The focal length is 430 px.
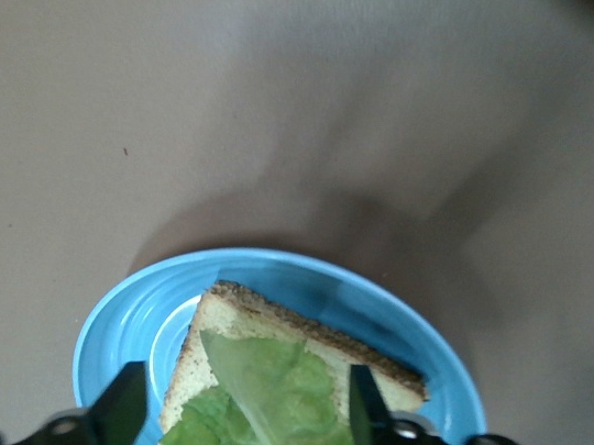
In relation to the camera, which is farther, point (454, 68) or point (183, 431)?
point (183, 431)

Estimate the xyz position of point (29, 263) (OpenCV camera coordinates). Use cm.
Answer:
(-14.2, 2.2, 21.8)

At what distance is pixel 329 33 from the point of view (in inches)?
6.03

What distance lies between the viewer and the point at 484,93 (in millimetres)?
152

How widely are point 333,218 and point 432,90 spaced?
0.06 metres

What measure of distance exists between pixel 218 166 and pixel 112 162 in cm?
5.0

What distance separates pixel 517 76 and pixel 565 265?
78mm

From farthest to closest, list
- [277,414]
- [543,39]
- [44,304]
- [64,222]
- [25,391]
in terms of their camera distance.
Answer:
[25,391]
[44,304]
[64,222]
[277,414]
[543,39]

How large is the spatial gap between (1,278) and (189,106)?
15.3cm

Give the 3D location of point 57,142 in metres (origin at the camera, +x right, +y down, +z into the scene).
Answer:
(-0.109, -0.037, 0.188)

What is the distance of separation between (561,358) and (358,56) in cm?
15.5

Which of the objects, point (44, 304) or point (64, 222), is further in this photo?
point (44, 304)

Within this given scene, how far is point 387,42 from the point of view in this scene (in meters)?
0.15

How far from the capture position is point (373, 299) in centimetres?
17.2

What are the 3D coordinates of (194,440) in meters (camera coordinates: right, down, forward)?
(-0.050, 0.106, 0.204)

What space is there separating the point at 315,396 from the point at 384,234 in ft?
0.25

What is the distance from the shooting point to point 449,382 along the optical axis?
0.600 feet

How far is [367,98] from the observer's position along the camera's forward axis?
0.524 ft

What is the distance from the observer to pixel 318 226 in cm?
18.3

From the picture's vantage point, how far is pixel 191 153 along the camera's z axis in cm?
18.0

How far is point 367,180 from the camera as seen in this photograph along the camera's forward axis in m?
0.17

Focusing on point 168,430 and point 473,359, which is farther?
point 168,430

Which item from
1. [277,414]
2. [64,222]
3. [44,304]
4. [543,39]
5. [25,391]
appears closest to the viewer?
[543,39]
